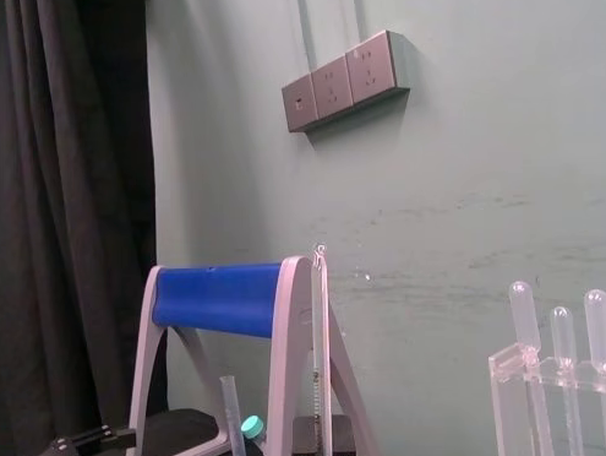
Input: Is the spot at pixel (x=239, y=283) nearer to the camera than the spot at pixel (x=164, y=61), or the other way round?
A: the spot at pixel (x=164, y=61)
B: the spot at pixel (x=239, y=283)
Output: B
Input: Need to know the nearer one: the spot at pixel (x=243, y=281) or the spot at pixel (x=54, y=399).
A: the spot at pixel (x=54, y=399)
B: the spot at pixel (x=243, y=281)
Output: B
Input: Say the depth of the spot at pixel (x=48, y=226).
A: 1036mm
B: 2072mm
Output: A
